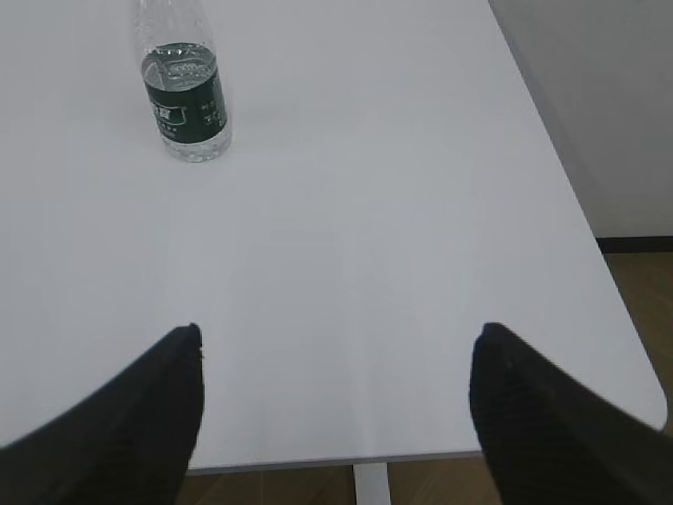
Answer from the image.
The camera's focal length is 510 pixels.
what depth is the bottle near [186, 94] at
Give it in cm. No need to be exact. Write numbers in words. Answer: thirty-six centimetres
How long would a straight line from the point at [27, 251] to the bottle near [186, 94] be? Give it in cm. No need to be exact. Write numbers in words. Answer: sixteen centimetres
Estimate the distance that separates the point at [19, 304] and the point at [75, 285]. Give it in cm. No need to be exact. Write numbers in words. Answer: three centimetres
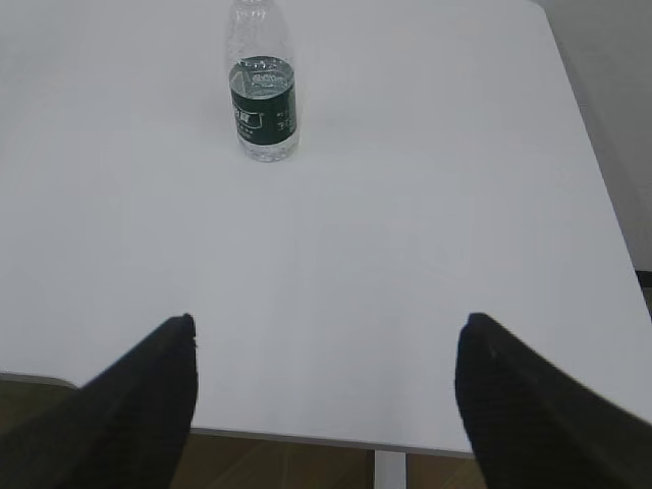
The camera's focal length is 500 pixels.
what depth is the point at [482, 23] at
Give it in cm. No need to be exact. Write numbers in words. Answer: sixty centimetres
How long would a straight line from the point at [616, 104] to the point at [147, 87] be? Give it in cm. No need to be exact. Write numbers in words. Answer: sixty-four centimetres
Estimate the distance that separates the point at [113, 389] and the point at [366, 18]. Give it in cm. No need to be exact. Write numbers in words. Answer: fifty-eight centimetres
